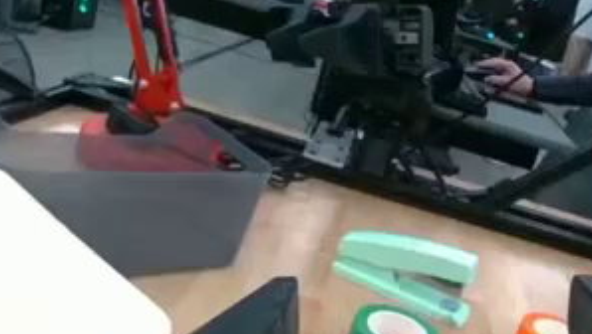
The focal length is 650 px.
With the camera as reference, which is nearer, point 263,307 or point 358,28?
point 263,307

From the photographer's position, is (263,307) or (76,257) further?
(76,257)

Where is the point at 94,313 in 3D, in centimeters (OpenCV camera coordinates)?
(-8.7, 6.4, 29.2)

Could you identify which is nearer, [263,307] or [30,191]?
[263,307]

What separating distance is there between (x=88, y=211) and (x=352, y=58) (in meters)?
0.263

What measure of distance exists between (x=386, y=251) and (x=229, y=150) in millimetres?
162

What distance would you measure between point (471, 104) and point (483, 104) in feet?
0.072

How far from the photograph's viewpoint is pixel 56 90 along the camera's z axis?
0.766 meters

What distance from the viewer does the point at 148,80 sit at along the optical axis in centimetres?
66.3

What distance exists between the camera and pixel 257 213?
61.9 centimetres

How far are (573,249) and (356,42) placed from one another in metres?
0.389

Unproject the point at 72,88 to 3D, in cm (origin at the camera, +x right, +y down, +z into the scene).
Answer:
(-25.8, -9.1, 79.0)

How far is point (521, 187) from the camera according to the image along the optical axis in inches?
29.36

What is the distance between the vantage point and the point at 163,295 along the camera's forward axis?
0.451 m

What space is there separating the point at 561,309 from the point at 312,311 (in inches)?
10.32

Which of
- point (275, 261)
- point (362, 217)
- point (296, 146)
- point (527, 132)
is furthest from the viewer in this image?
point (527, 132)

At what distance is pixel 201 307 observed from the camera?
0.448m

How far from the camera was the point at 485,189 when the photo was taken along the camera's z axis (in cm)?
77.6

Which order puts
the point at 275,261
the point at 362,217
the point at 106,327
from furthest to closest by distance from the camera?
the point at 362,217 > the point at 275,261 > the point at 106,327

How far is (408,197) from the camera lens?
75.6 cm

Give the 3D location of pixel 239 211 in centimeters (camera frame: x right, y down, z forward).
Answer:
(-4.1, 3.4, 49.2)

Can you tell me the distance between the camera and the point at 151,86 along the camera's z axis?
66.2 centimetres

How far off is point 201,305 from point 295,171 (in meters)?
0.313
